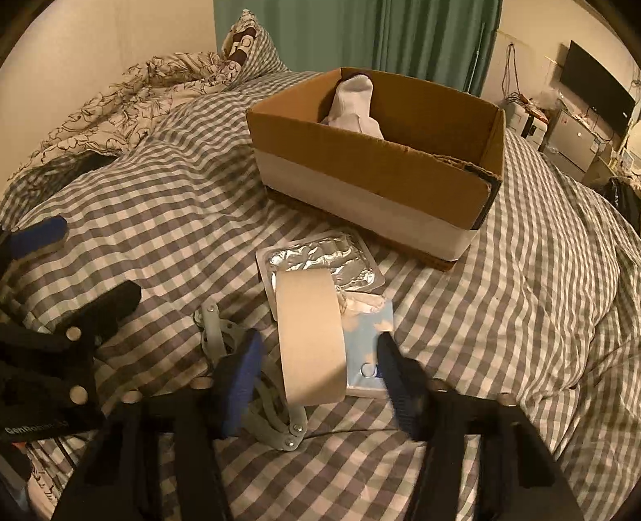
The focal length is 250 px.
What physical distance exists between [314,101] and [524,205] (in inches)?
12.18

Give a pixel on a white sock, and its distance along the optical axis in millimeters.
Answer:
[353,105], 260 millimeters

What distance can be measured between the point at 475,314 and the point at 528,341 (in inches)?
2.65

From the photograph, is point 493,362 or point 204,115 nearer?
point 493,362

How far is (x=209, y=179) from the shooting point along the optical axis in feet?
0.884

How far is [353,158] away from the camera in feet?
0.561

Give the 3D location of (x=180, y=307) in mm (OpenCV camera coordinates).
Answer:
(-118, 39, 187)

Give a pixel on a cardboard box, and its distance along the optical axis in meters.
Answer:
(373,171), 0.170 meters

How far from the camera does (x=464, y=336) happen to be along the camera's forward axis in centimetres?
17.0

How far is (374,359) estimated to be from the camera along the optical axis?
5.72 inches

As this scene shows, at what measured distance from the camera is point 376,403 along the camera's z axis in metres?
0.147

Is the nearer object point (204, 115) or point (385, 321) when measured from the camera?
point (385, 321)

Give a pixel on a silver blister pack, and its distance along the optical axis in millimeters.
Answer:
(320, 257), 218 millimeters

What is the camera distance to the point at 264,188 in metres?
0.279

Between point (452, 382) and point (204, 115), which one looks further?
point (204, 115)

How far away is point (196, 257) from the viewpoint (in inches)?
8.28

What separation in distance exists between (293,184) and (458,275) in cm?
17.3

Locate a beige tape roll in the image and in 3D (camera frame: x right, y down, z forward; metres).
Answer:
[312,335], at (-0.004, 0.034, 0.113)

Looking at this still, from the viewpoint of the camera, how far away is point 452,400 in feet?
0.207

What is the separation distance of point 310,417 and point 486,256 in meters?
0.213

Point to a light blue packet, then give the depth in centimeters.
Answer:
[367,347], 15.0 centimeters

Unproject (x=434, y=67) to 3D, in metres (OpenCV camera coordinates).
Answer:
(0.907, -1.552, 1.423)
